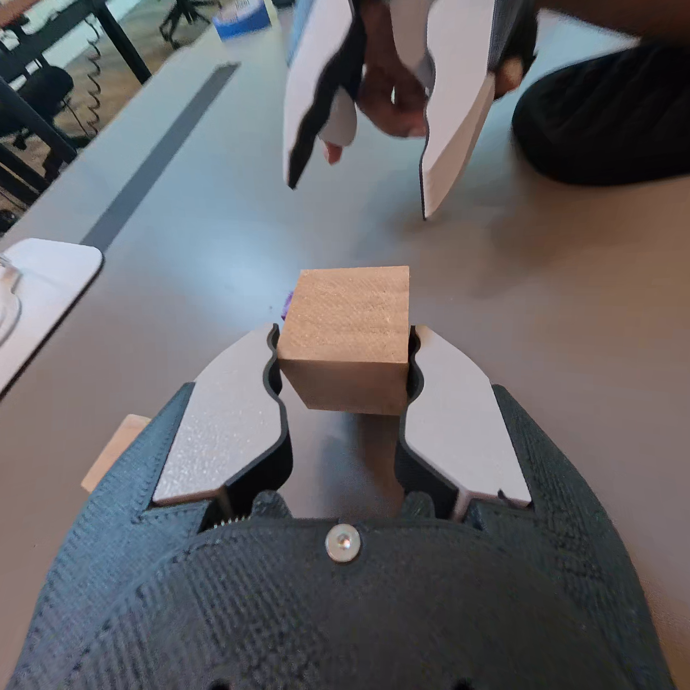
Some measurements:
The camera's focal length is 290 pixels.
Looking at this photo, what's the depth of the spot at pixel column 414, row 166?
9.8 in
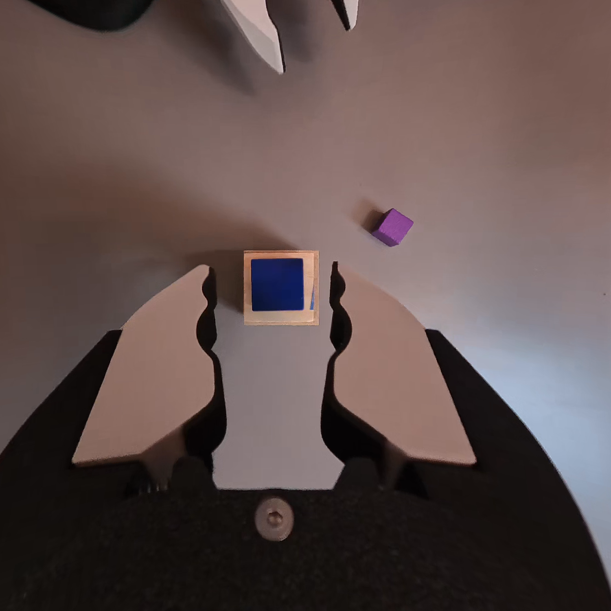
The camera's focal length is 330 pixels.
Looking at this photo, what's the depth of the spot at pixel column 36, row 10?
9.4 in
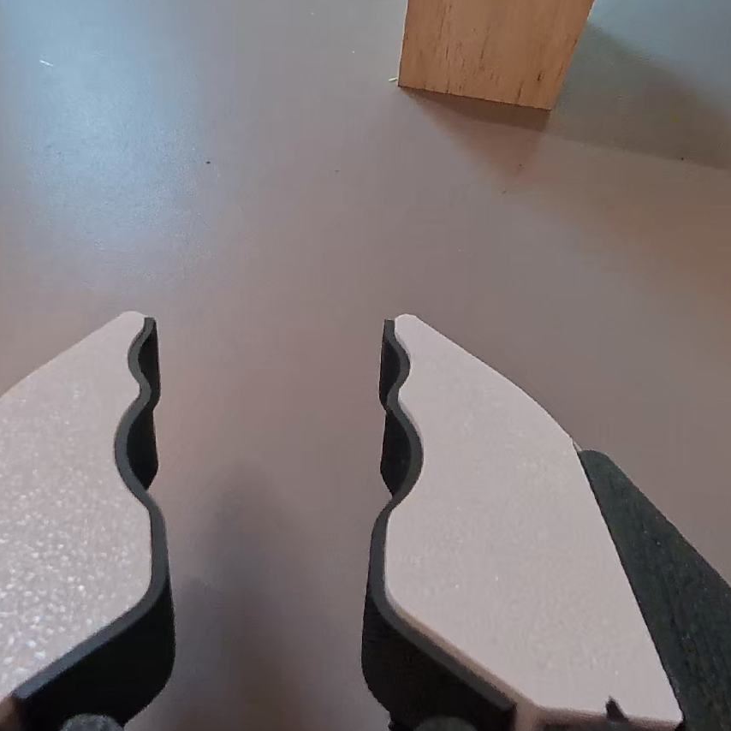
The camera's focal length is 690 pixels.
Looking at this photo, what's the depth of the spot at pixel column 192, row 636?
6.0 in
